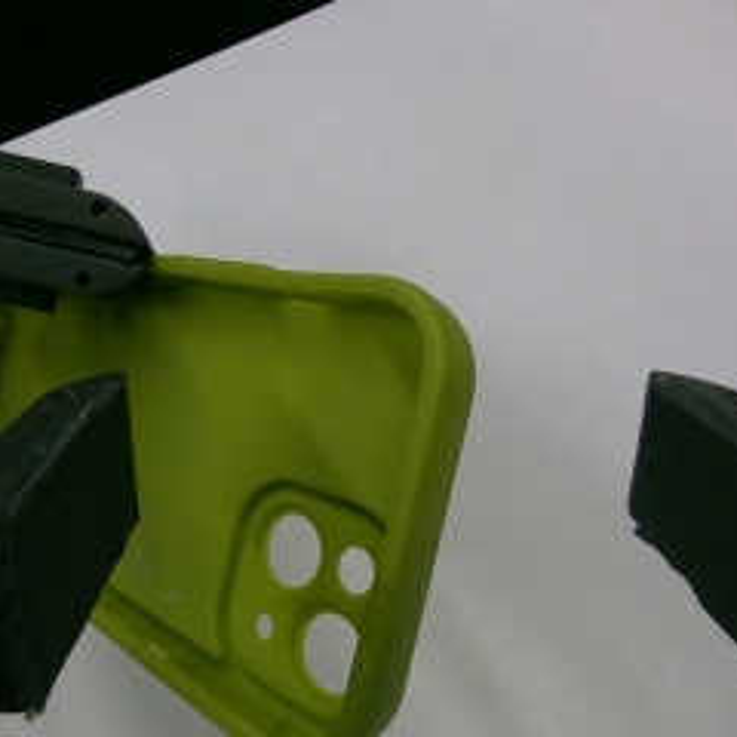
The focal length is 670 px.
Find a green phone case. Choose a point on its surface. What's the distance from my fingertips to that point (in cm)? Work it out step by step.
Where the fingertips would meet: at (379, 406), depth ≈ 11.2 cm
Green phone case: at (299, 373), depth ≈ 11.9 cm
Forward = object depth − fingertip depth = 11.9 − 11.2 = 0.7 cm
Right of the fingertips ≈ -1.4 cm
Down from the fingertips ≈ -0.6 cm
Total distance = √(forward² + right² + down²) = √(0.7² + (-1.4)² + (-0.6)²) = 1.7 cm
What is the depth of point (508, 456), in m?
0.236
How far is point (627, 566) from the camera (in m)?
0.203
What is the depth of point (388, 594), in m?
0.096
